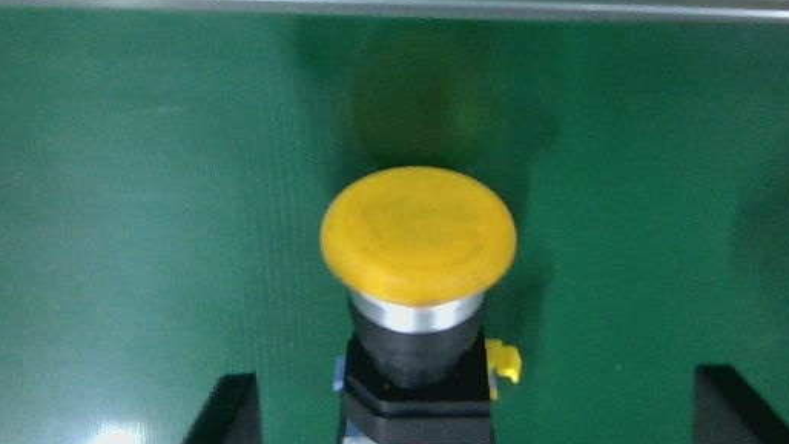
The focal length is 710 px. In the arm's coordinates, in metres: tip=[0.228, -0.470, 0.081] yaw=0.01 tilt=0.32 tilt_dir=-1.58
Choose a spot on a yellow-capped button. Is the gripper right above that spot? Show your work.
Yellow-capped button: pixel (413, 235)
Spot straight below the gripper: (471, 384)
Offset right in the picture ~ -0.013 m
Offset up in the picture ~ 0.039 m
Picture right, in the arm's axes = (cos(yaw), sin(yaw)) = (cos(0.01), sin(0.01)) = (1.000, 0.010)
Picture up, in the arm's axes = (-sin(yaw), cos(yaw)) = (-0.010, 1.000)
Move = offset right * picture right + offset up * picture up = -0.013 * (1.000, 0.010) + 0.039 * (-0.010, 1.000) = (-0.013, 0.039) m
Target = tip + move = (0.228, -0.470) + (-0.013, 0.039) = (0.215, -0.431) m
Length of the move = sqrt((-0.013)**2 + 0.039**2) = 0.041 m
Lined up (within 0.02 m)? 0.041 >= 0.02, so no
